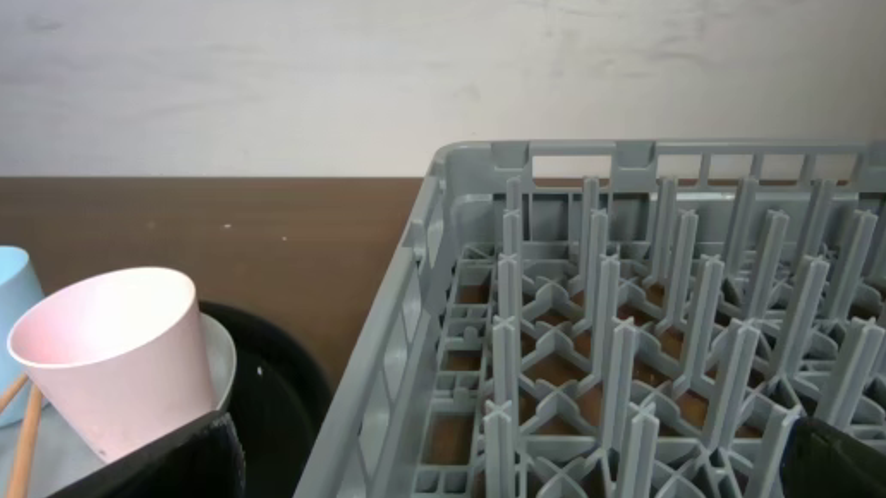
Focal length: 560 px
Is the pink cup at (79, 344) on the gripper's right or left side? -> left
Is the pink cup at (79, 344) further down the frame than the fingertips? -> no
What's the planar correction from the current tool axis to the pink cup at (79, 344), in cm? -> 21.8 centimeters left, then 9.6 centimeters down
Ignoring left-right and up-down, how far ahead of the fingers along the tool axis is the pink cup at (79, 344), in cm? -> 16.1 centimeters
